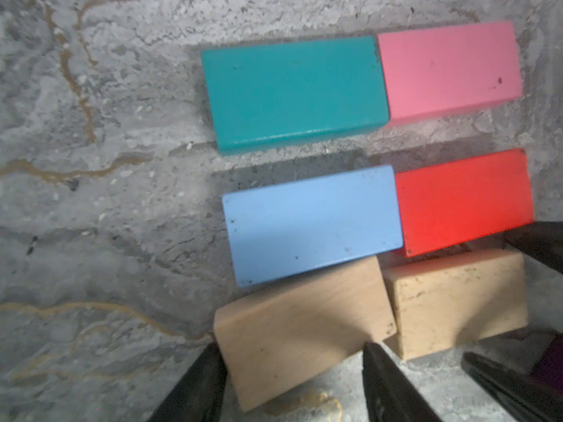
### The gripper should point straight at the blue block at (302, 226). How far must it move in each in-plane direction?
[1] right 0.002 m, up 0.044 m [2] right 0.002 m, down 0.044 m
1

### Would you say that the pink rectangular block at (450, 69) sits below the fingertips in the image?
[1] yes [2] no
2

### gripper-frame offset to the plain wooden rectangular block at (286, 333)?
Left 0.003 m, up 0.017 m, back 0.004 m

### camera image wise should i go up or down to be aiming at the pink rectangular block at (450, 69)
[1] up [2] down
1

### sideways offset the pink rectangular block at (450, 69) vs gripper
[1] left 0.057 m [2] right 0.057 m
2

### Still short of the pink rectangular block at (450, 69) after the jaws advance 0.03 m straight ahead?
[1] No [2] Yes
2

